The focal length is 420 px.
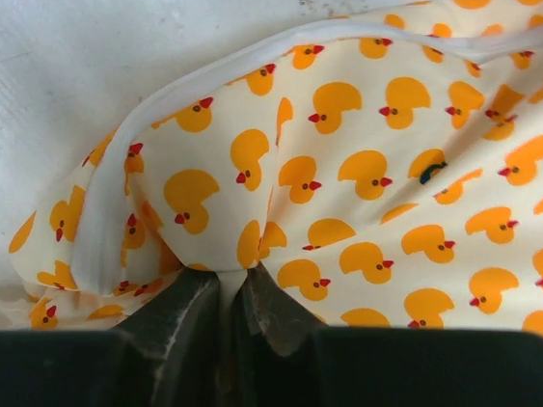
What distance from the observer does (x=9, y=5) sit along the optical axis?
0.109m

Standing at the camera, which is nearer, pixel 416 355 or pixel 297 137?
pixel 416 355

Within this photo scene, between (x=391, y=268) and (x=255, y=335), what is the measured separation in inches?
4.36

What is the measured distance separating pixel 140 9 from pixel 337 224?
3.92 inches

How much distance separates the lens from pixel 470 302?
186 millimetres

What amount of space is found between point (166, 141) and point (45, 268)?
0.183ft

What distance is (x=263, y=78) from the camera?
5.31 inches

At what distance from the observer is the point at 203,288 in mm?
103

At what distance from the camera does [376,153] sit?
15.6 centimetres

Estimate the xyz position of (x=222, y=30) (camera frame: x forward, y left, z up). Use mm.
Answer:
(135, 16, 56)

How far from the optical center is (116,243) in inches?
4.95

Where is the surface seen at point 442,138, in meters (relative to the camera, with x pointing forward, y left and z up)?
(0.163, -0.064, 0.024)

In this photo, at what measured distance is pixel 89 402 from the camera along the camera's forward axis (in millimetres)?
33

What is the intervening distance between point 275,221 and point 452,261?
0.267 feet

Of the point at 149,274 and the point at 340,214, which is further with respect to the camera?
the point at 340,214

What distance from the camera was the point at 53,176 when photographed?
0.136 m

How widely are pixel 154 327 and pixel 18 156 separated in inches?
3.48

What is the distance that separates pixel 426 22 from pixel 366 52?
0.027m

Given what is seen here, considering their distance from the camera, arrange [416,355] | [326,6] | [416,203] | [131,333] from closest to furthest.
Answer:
[416,355]
[131,333]
[326,6]
[416,203]

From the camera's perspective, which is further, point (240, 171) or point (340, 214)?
point (340, 214)

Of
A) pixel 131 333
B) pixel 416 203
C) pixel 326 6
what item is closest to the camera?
pixel 131 333

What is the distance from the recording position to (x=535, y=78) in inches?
6.68

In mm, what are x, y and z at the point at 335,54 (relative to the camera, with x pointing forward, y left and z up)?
(146, -21, 51)
